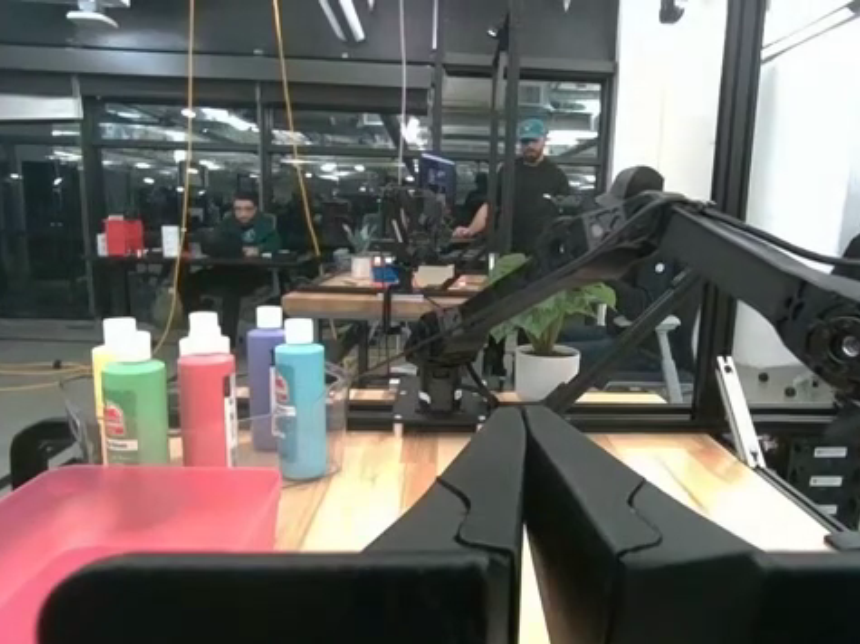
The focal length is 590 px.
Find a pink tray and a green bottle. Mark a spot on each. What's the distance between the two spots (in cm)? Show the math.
Pink tray: at (95, 512), depth ≈ 49.3 cm
Green bottle: at (134, 373), depth ≈ 49.9 cm
Gap in the image plane ≈ 12.2 cm
Depth gap = 49.9 − 49.3 = 0.6 cm
Total distance = √(gap in the image plane² + depth gap²) = √(12.2² + 0.6²) = 12.2 cm
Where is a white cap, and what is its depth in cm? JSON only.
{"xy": [272, 322], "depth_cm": 66.5}
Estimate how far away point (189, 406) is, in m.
0.541
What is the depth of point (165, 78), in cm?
414.4
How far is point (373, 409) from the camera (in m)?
0.812
